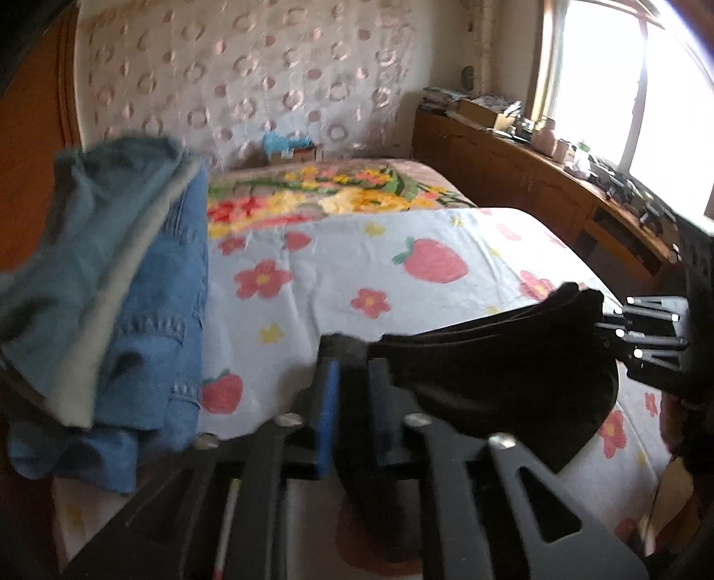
Of the surface at (180, 373) and the surface at (202, 110), the one farther from the camera is the surface at (202, 110).
Along the camera's viewing axis, the surface at (373, 339) is 8.2 inches out.
From the lens, the surface at (235, 152) is about 60.6 inches away.
